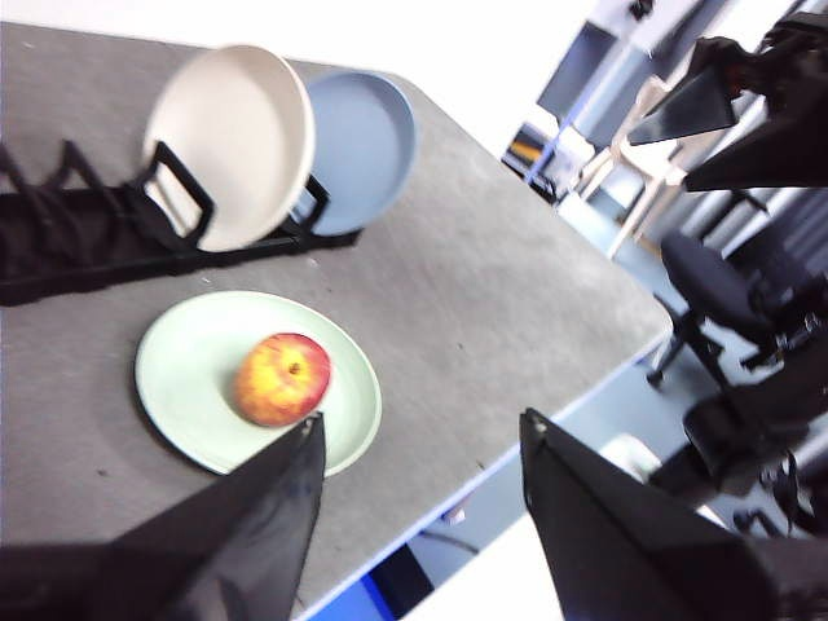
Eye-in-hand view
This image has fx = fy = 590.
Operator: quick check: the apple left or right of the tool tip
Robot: Left
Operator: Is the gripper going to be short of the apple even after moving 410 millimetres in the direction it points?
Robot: No
